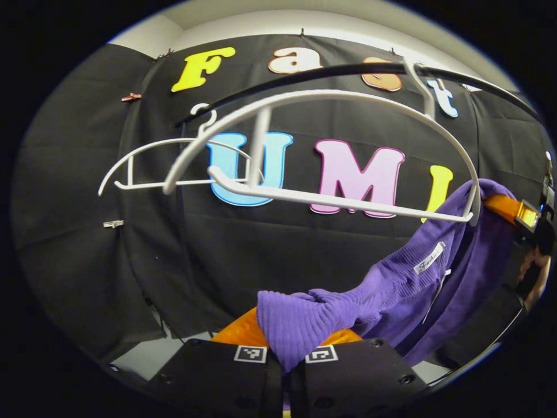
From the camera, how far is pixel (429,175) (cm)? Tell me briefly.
Estimated at 51.4cm.
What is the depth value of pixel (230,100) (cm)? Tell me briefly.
Pixel (230,100) sits about 23.0cm away.
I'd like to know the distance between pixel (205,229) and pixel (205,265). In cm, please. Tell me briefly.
My estimate is 18.9cm.
